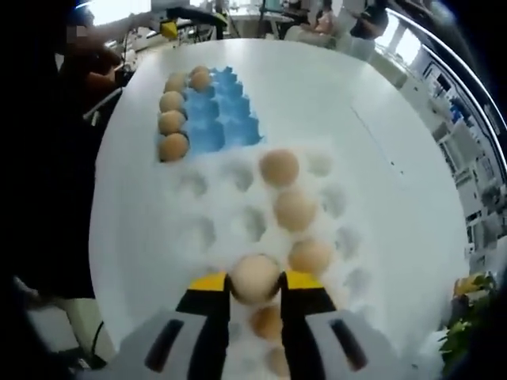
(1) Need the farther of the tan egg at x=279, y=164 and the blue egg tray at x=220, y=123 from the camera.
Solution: the blue egg tray
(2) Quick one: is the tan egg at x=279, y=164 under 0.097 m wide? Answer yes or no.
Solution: yes
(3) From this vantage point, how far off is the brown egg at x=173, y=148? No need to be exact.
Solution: 0.17 m
